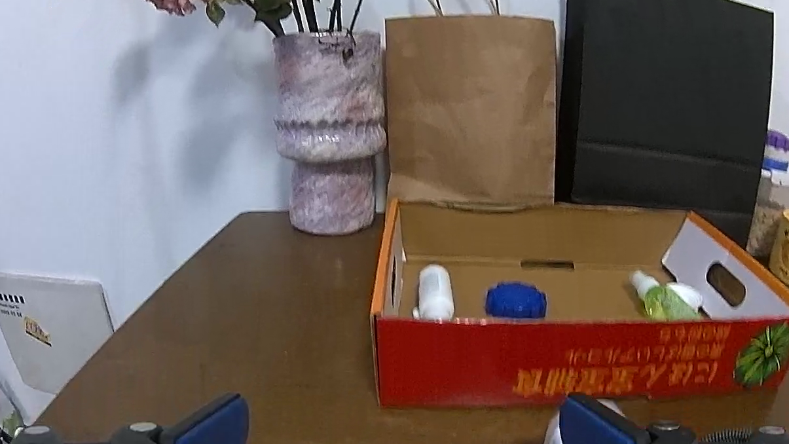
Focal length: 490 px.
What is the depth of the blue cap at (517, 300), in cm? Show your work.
Actual size ≈ 5.4 cm
Edge pixels: (485, 298), (547, 303)
Size in the image = √((547 - 485)² + (303 - 298)²) = 62 px
Depth = focal length · actual size / size in the image = 490 · 5.4 / 62 = 42.7 cm
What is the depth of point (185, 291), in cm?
45.9
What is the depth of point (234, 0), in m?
0.444
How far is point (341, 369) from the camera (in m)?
0.351
